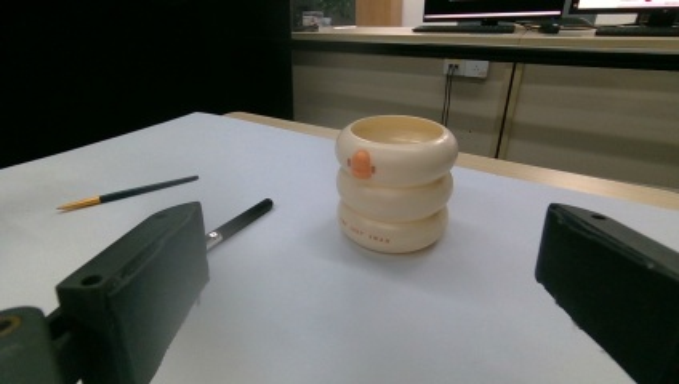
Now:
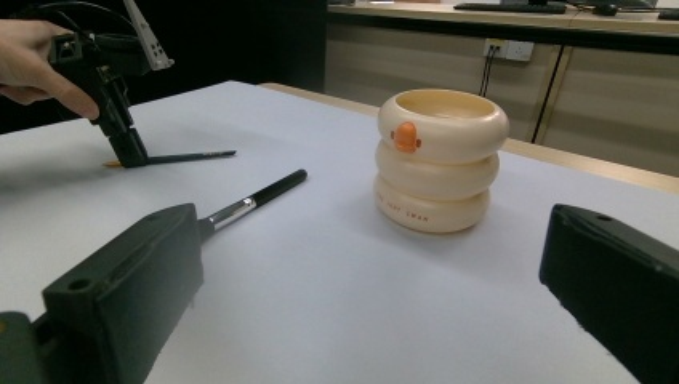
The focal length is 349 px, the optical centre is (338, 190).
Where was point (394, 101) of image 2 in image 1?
[349, 130]
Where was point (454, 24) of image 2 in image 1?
[413, 46]
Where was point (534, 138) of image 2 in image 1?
[497, 149]
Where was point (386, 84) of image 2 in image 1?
[354, 105]
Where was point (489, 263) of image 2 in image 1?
[451, 279]
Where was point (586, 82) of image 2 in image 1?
[540, 94]
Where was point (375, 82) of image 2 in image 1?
[343, 104]
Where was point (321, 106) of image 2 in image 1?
[286, 133]
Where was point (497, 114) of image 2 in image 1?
[445, 137]
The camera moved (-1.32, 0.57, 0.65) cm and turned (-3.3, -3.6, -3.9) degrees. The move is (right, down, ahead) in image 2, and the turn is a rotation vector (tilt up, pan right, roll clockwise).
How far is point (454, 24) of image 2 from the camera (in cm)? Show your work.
In image 1: (413, 46)
Lens distortion: small
Without the rotation = (413, 46) rotated by (3.3, 3.6, 3.9) degrees = (449, 26)
Parallax in x = 449 - 454 = -5 px, too small to triangulate
Estimated depth ≈ 106.1 cm
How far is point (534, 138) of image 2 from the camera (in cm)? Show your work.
In image 1: (497, 149)
Lens distortion: small
Without the rotation = (497, 149) rotated by (3.3, 3.6, 3.9) degrees = (529, 139)
Parallax in x = 529 - 534 = -5 px, too small to triangulate
Estimated depth ≈ 140.3 cm
